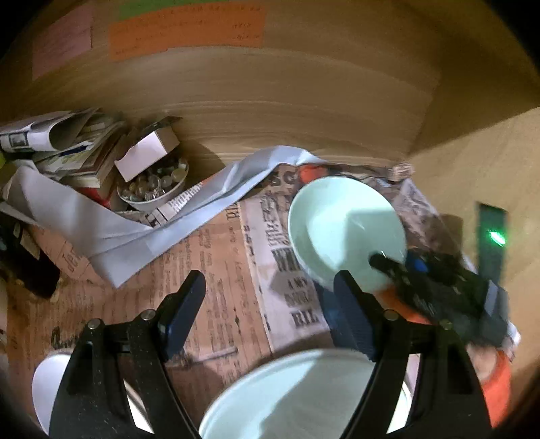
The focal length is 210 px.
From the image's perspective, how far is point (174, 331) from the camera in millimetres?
68

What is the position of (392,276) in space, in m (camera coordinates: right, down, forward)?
(0.122, 0.058, 0.174)

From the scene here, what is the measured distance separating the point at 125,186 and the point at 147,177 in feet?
0.12

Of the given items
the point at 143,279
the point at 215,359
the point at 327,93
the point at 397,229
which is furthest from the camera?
the point at 327,93

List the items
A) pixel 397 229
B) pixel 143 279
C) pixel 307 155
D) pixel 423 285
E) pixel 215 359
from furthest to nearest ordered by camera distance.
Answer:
pixel 307 155 → pixel 397 229 → pixel 143 279 → pixel 215 359 → pixel 423 285

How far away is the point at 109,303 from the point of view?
16.7 cm

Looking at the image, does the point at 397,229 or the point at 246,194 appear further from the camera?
the point at 246,194

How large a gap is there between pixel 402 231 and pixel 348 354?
0.513 ft

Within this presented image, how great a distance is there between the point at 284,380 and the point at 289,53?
349 millimetres

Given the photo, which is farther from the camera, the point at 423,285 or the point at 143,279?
the point at 143,279

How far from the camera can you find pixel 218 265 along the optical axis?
0.22 meters

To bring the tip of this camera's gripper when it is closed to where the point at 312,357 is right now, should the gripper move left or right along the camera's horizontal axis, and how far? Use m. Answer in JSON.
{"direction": "right", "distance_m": 0.035}

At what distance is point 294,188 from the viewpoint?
32.5 cm

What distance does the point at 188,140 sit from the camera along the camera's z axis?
27.9cm

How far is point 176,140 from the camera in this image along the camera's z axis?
0.26m

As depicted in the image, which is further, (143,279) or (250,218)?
(250,218)

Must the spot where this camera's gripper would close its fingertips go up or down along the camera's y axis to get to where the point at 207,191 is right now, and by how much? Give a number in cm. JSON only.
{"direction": "up", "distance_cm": 6.9}

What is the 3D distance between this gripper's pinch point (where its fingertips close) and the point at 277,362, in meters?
0.08

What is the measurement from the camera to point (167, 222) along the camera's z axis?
9.28 inches

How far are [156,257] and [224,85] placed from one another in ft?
0.77

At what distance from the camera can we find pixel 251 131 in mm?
289

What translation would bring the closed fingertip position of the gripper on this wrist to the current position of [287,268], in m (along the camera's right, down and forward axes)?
(0.020, 0.022, 0.100)

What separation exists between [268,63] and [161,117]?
6.44 inches

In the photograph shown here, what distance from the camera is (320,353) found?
0.467 feet

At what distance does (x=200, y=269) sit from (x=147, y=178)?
5.30 inches

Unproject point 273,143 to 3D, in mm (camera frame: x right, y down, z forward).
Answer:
(6, -118, 311)

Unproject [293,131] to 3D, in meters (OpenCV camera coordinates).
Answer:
(0.037, -0.134, 0.298)
